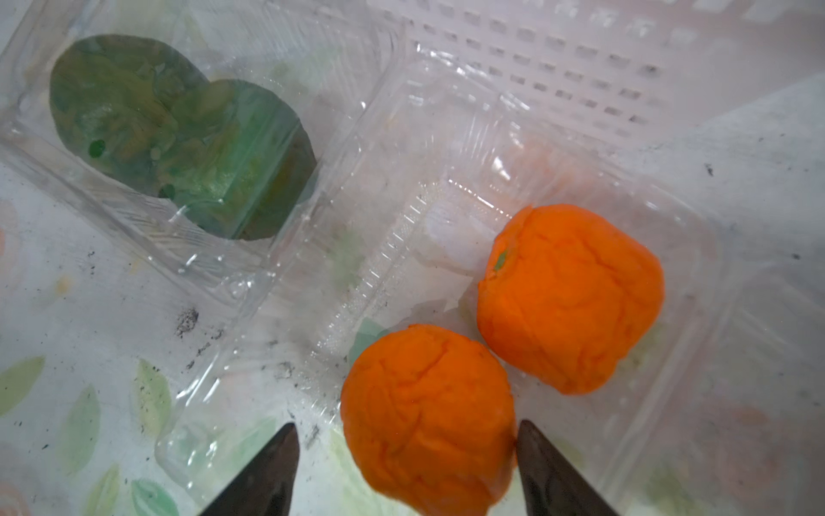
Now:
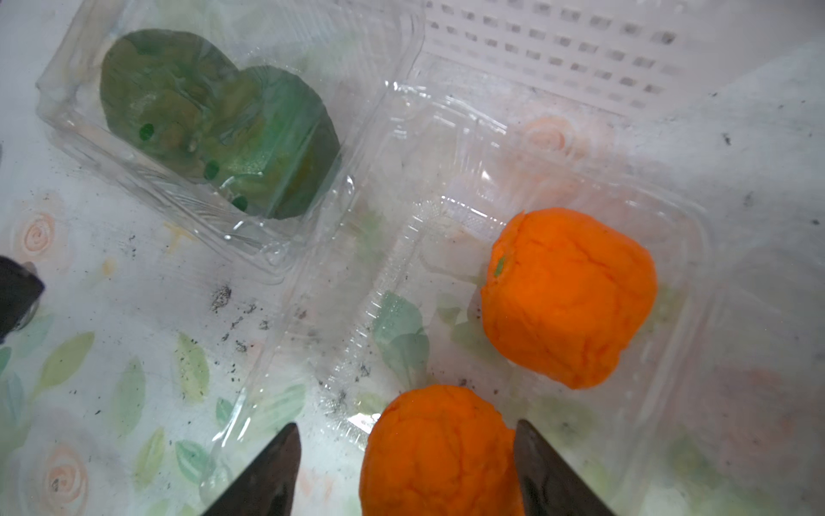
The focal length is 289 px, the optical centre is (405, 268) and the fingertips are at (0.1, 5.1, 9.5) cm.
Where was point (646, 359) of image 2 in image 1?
[636, 385]
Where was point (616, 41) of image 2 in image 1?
[602, 71]
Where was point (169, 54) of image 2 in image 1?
[129, 62]
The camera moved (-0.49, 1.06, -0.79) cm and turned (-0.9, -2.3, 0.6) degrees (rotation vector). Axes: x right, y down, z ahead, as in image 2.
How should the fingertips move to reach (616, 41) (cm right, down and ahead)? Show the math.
In image 1: (602, 71)
Lens distortion: small, but non-square pixels can throw off triangulation
Estimated depth ≈ 10.7 cm
Right of the camera ≈ 7.9 cm
Down from the camera ≈ -7.8 cm
Offset = (right, down, depth) − fingertips = (7.9, -7.8, 10.7) − (0.1, 5.1, 9.5) = (7.8, -12.9, 1.2) cm
Between the fingers? no
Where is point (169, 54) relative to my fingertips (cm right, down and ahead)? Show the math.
In image 1: (129, 62)
Lens distortion: small
With the camera's turn undone = (129, 62) rotated by (0.9, 2.3, -0.6) degrees = (145, 66)
Shift in x = 145 − 169 = -24 px
Pixels from centre = 145 − 405 = -260 px
Depth = (focal length × move right − pixels from centre × move ahead) ÷ shift = (289 × (-0.49) − (-260) × (-0.79)) ÷ (-24) = (-141.61 − 205.4) ÷ (-24) = -347.01 ÷ (-24) = 14.5 cm
Right of the camera ≈ -11.8 cm
Down from the camera ≈ -10.0 cm
Offset = (right, down, depth) − fingertips = (-11.8, -10.0, 14.5) − (0.1, 5.1, 9.5) = (-11.9, -15.1, 5.0) cm
Between the fingers? no
